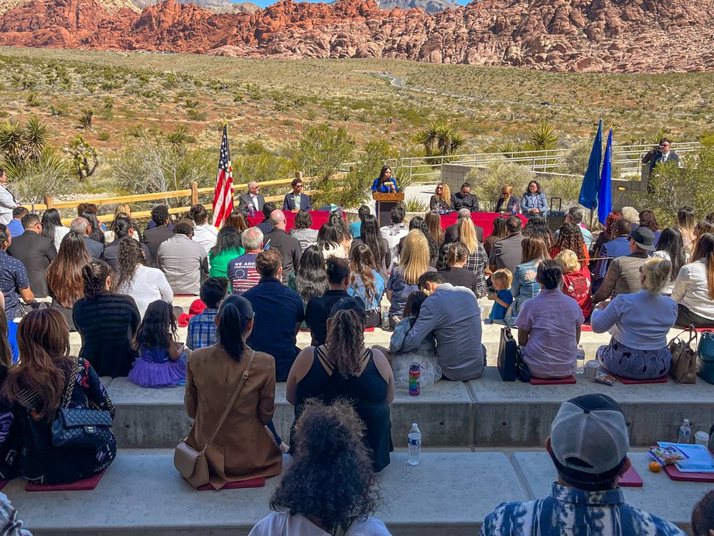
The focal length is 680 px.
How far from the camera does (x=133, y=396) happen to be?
5185mm

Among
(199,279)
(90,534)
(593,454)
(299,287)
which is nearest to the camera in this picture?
(593,454)

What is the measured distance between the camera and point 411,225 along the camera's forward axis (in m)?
9.23

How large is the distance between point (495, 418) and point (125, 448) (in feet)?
9.21

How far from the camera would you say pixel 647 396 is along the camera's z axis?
5.18m

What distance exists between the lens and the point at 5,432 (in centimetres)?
376

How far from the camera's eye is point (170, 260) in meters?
8.16

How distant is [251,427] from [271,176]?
745 inches

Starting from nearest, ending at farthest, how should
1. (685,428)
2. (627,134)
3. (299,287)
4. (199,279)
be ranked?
(685,428)
(299,287)
(199,279)
(627,134)

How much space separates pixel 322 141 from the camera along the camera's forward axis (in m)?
20.3

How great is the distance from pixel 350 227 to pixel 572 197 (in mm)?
13284

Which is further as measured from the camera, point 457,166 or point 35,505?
point 457,166

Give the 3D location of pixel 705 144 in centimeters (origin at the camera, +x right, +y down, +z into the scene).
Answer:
(870, -309, 1695)

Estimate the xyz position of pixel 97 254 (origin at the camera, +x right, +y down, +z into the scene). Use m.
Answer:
(-3.00, -0.16, 7.87)

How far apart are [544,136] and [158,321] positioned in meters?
27.4

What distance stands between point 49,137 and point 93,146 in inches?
79.8

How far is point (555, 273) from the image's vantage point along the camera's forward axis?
201 inches

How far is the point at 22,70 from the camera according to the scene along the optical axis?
48.0 m

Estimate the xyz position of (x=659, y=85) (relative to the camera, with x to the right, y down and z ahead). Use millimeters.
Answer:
(32057, -19317, 71681)

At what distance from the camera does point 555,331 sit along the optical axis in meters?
5.22

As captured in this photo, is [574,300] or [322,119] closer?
[574,300]

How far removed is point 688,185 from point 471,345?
11.7m

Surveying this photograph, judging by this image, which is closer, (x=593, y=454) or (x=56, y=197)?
(x=593, y=454)
